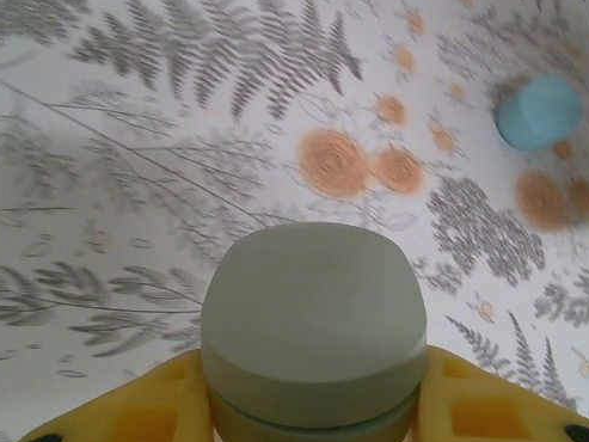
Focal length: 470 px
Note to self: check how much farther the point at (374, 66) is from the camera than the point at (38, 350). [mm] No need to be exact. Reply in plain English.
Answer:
105 millimetres.
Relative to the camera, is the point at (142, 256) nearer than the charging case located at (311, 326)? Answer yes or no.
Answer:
no
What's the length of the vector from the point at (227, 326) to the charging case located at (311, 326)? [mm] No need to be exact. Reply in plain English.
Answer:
Approximately 13 millimetres.
